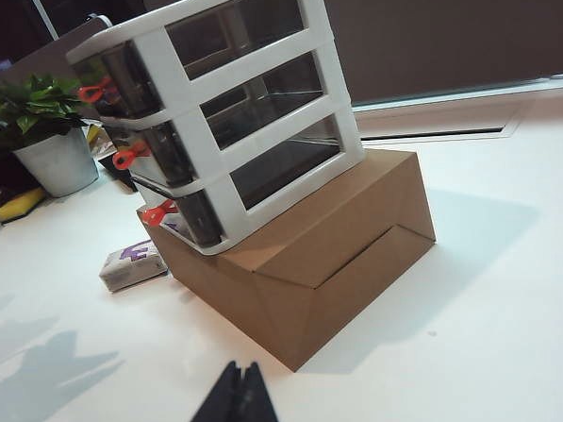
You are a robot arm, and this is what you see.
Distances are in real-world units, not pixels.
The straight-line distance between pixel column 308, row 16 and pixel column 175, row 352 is 29.3cm.
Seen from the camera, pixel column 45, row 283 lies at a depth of 60.5cm.
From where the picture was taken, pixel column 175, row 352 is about 37.5cm away.
